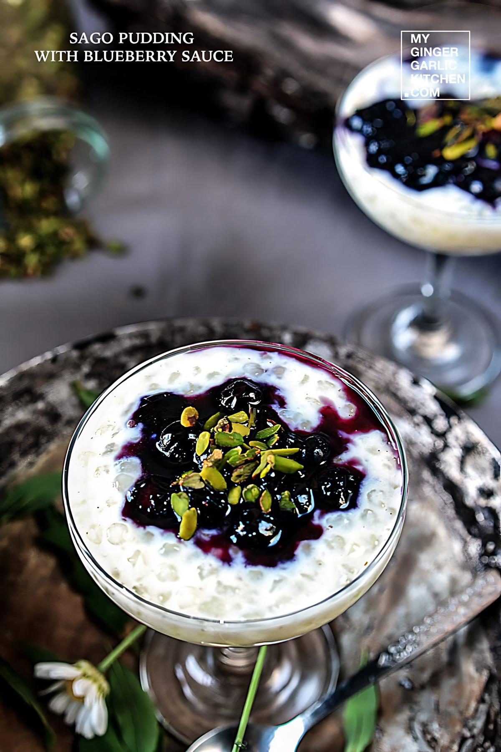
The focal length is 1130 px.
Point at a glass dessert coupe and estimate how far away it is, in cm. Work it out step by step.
Position in the image: (252, 527)
Endpoints: (225, 722), (243, 341)
Size in pixels = √((243 − 225)² + (722 − 341)²) = 381 px
Actual size ≈ 10.5 cm
Distance = focal length × actual size ÷ size in pixels = 1130 × 10.5 ÷ 381 = 31.1 cm
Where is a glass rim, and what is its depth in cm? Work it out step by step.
Position in the image: (254, 345)
Endpoints: (65, 511), (402, 444)
Size in pixels = √((402 − 65)² + (511 − 444)²) = 344 px
Actual size ≈ 10.0 cm
Distance = focal length × actual size ÷ size in pixels = 1130 × 10.0 ÷ 344 = 32.8 cm
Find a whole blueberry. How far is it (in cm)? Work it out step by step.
Position in the image: (151, 503)
Endpoints: (135, 483), (170, 527)
Size in pixels = √((170 − 135)² + (527 − 483)²) = 56 px
Actual size ≈ 1.5 cm
Distance = focal length × actual size ÷ size in pixels = 1130 × 1.5 ÷ 56 = 30.3 cm
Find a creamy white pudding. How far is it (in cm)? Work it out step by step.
Position in the image: (198, 562)
Endpoints: (68, 511), (402, 496)
Size in pixels = √((402 − 68)² + (511 − 496)²) = 334 px
Actual size ≈ 9.0 cm
Distance = focal length × actual size ÷ size in pixels = 1130 × 9.0 ÷ 334 = 30.4 cm
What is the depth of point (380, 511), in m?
0.308
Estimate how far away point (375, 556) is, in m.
0.298
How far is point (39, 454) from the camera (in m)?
0.396
